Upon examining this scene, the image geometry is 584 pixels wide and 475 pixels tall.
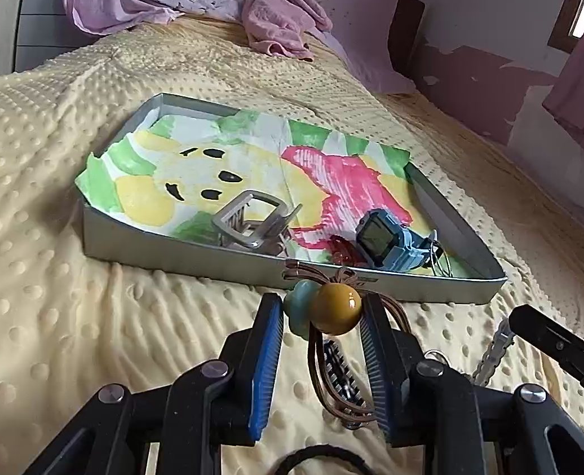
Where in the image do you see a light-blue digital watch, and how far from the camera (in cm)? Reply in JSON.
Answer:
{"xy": [383, 240], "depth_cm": 26.9}

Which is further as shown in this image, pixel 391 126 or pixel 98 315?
pixel 391 126

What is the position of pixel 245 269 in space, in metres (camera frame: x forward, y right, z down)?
(0.207, -0.028, 0.019)

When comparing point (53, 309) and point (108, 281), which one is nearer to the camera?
point (53, 309)

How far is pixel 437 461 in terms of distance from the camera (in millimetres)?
49

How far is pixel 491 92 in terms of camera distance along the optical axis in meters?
1.196

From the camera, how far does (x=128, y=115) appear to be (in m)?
0.334

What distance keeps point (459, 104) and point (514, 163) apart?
18.74 inches

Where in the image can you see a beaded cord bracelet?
(330,311)

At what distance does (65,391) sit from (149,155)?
0.231 m

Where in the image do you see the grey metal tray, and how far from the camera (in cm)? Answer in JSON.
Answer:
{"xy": [169, 251], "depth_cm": 19.1}

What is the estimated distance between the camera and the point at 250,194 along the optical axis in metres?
0.248

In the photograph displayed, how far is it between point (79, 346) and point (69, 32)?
1.320m

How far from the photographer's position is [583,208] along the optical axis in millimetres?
815

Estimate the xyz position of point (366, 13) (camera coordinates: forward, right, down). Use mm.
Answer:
(1456, 355, -1122)

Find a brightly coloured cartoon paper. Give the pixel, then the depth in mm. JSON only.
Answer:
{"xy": [225, 161], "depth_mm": 342}

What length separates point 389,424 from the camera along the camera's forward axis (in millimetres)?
67

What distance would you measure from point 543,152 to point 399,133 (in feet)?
2.428

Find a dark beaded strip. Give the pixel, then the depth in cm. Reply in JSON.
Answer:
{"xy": [344, 373], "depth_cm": 18.6}

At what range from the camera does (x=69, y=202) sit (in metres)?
0.207

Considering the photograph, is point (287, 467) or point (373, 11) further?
point (373, 11)

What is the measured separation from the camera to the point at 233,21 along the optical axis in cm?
109.1
